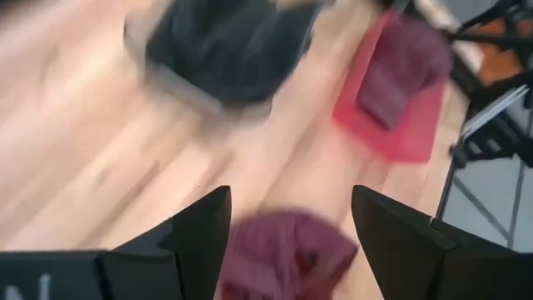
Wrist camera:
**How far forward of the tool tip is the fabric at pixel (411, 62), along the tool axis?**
36.5 cm

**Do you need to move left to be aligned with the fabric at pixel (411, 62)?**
No

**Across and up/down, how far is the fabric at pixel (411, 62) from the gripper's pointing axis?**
Right 22.2 cm, up 4.4 cm

